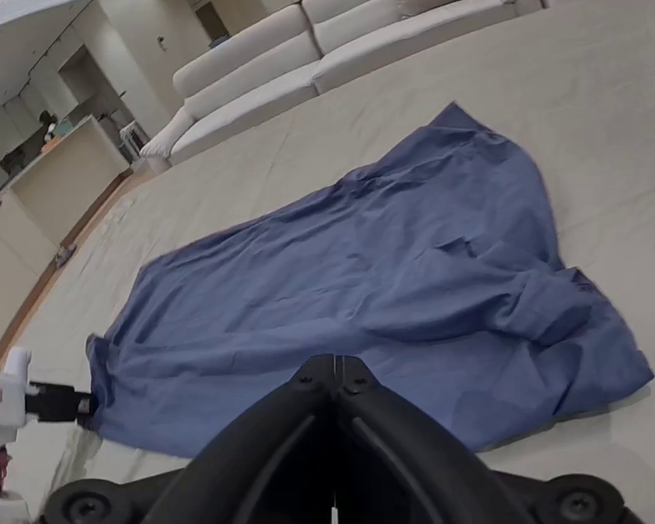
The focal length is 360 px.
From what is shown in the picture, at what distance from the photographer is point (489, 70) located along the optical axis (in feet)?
1.95

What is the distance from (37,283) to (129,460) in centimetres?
344.3

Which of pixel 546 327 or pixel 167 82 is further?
pixel 167 82

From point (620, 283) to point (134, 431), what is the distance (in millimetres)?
543

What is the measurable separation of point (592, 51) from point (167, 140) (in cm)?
243.9

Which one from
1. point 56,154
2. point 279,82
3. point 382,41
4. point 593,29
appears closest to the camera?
point 593,29

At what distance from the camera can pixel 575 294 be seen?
222 mm

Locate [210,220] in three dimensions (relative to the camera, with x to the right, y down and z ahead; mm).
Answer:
(-235, -79, 693)

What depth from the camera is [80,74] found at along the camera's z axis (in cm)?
438.6

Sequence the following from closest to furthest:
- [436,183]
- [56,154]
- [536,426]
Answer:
[536,426] → [436,183] → [56,154]

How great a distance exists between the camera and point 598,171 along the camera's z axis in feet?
1.04

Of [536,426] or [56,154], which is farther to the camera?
[56,154]

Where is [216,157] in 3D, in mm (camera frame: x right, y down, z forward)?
(-336, -308, 1016)

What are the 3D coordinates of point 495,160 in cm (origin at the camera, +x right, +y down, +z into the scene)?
(20.0, -11.5, 38.0)

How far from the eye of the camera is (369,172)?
479 millimetres

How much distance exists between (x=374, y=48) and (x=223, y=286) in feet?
5.33

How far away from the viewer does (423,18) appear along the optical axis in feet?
5.28

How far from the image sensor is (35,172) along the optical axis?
9.579ft

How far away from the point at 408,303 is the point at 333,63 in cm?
180.6

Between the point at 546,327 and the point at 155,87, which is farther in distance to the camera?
the point at 155,87

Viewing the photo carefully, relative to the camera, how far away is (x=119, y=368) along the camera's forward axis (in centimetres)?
46.1

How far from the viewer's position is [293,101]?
1.89 meters

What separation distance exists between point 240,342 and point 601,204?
41.1cm
